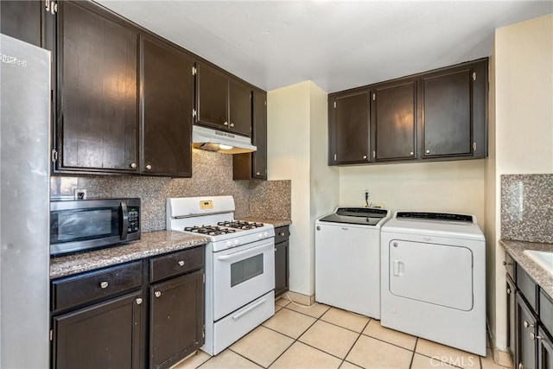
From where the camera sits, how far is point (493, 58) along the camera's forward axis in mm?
1938

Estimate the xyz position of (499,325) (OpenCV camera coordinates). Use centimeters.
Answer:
(162, 102, 183)

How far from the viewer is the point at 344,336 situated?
2145 mm

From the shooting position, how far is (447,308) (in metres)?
2.01

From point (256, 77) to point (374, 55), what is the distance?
1.15 m

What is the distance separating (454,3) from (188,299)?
2562 millimetres

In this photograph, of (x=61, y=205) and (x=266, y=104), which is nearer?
(x=61, y=205)

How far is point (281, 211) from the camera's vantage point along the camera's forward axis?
9.59ft

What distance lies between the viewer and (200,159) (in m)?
2.61

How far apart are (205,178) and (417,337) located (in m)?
2.43

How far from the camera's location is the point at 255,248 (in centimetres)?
222

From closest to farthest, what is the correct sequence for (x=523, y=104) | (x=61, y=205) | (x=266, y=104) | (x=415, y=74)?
(x=61, y=205) → (x=523, y=104) → (x=415, y=74) → (x=266, y=104)

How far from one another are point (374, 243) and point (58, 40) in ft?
8.93

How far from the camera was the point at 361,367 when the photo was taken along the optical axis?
1.77 metres

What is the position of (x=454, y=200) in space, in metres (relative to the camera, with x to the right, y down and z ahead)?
(1.87, 0.16, 2.65)

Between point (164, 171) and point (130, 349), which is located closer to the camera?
point (130, 349)

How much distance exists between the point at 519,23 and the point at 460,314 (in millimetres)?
2152

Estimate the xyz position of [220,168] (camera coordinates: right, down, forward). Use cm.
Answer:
(-63, -19, 284)

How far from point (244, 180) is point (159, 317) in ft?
5.68

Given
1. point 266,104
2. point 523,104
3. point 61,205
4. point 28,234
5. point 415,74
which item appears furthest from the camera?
point 266,104

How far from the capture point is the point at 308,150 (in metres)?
2.72

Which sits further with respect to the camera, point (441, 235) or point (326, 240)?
point (326, 240)

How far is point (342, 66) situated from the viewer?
7.82 feet
